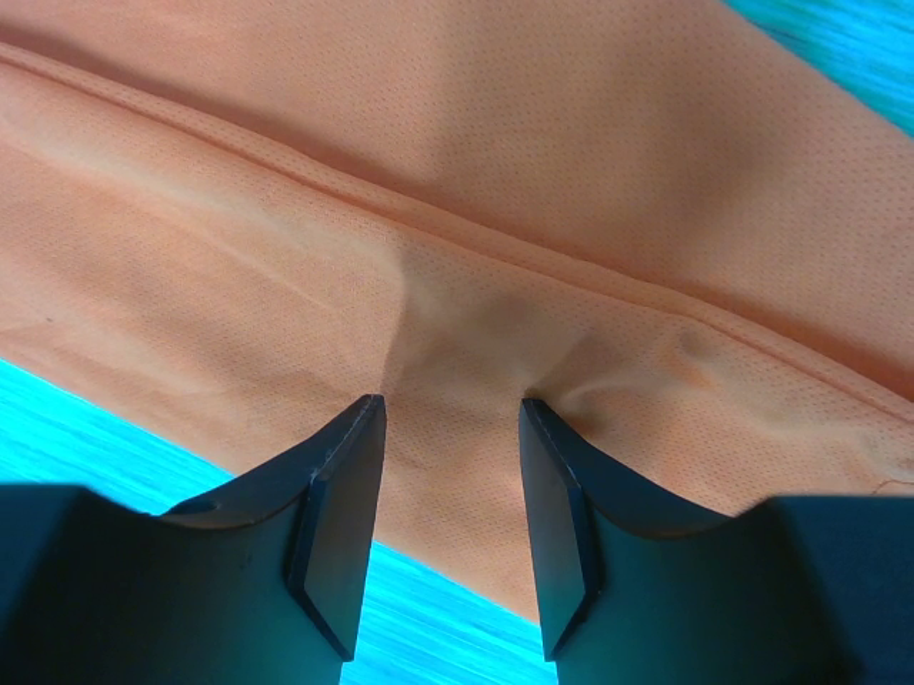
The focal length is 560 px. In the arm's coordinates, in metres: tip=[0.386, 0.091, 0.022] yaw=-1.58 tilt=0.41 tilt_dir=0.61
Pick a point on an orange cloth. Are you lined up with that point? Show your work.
Orange cloth: at (280, 210)
Going straight down, the gripper lands at: (451, 403)
Gap right in the picture ≈ -0.040 m
Gap up in the picture ≈ 0.052 m
Picture right, in the arm's axes = (cos(yaw), sin(yaw)) = (cos(-1.58), sin(-1.58)) = (-0.009, -1.000)
Picture up, in the arm's axes = (-sin(yaw), cos(yaw)) = (1.000, -0.009)
Move = gap right × picture right + gap up × picture up = -0.040 × (-0.009, -1.000) + 0.052 × (1.000, -0.009) = (0.052, 0.040) m
Target = tip + move = (0.386, 0.091) + (0.052, 0.040) = (0.438, 0.131) m
Length of the move = √(0.052² + 0.040²) = 0.066 m
Lined up (within 0.02 m)? 0.066 ≥ 0.02, so no
